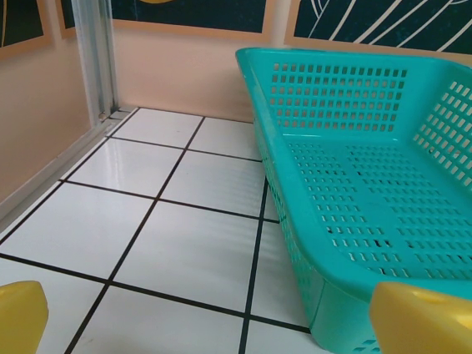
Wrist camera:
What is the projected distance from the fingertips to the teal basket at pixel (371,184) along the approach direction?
approximately 24 centimeters
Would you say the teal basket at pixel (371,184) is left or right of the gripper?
right
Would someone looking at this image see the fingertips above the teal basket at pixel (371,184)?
no
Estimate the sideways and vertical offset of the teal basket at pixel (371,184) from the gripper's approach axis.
right by 18 centimeters, then down by 9 centimeters
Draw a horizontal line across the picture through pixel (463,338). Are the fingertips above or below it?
above
